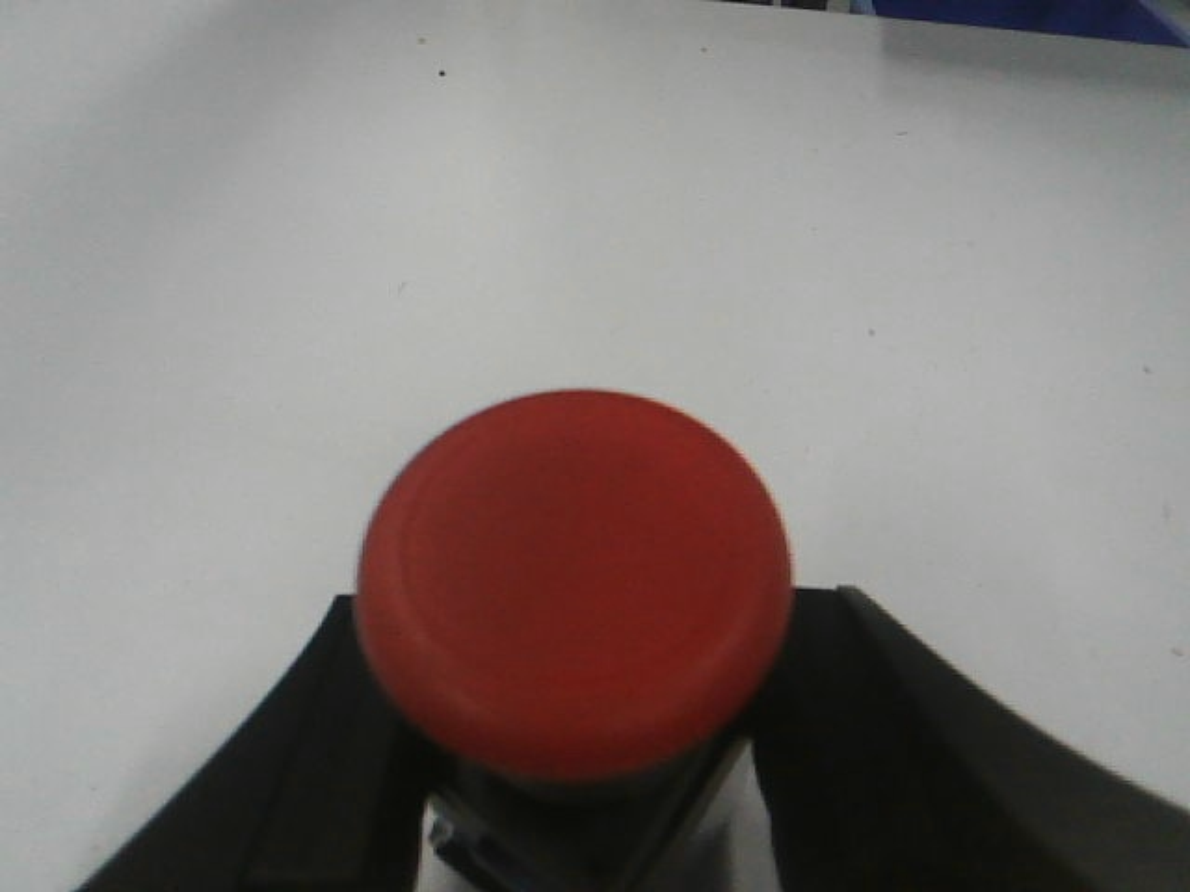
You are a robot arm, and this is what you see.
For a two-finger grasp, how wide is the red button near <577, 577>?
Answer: 1.5 inches
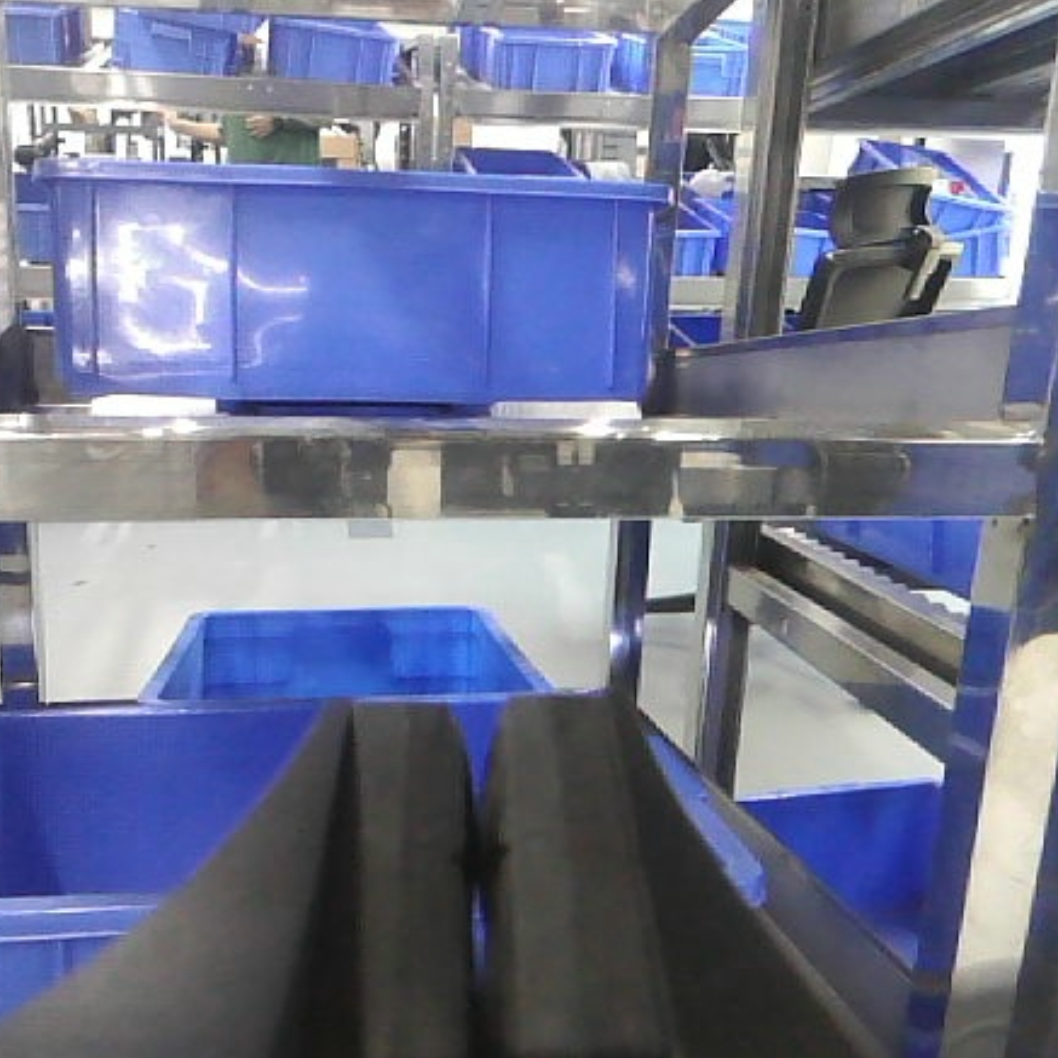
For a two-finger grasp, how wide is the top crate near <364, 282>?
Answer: 6.5 inches
